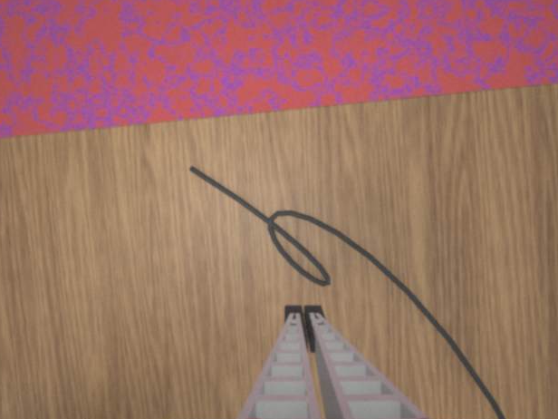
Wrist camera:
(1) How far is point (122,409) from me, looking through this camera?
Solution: approx. 11.2 inches
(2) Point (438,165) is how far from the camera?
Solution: approx. 9.9 inches
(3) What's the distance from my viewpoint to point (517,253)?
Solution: approx. 9.9 inches
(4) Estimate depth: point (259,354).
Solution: approx. 10.7 inches
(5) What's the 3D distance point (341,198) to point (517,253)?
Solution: approx. 6.7 inches
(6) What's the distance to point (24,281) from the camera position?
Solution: approx. 11.3 inches
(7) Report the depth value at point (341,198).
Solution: approx. 10.2 inches
